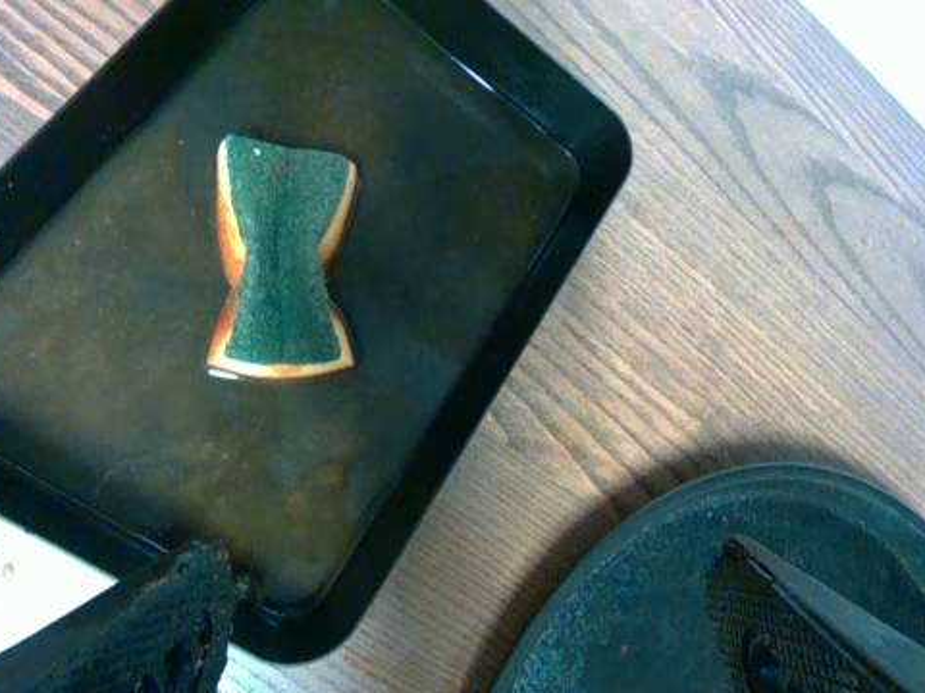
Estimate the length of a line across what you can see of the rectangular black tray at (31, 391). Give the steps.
True span ≈ 19.2 cm
Edge pixels: (33, 138), (485, 409)
Apparent span = √((485 − 33)² + (409 − 138)²) = 527 px
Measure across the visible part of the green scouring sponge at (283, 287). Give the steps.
True span ≈ 9.0 cm
Edge pixels: (280, 379), (289, 148)
Apparent span = √((289 − 280)² + (379 − 148)²) = 231 px
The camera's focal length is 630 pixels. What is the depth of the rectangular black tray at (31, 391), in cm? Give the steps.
Distance from the camera = focal length × true span / apparent span = 630 × 19.2 / 527 = 23.0 cm
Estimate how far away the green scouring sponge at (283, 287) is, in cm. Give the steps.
Distance from the camera = focal length × true span / apparent span = 630 × 9.0 / 231 = 24.5 cm
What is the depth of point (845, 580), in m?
0.347
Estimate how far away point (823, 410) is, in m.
0.365
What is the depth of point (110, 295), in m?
0.245
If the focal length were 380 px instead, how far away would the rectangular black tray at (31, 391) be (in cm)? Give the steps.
Distance from the camera = focal length × true span / apparent span = 380 × 19.2 / 527 = 13.8 cm
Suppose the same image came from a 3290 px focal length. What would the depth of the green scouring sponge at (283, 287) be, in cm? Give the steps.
Distance from the camera = focal length × true span / apparent span = 3290 × 9.0 / 231 = 128.2 cm
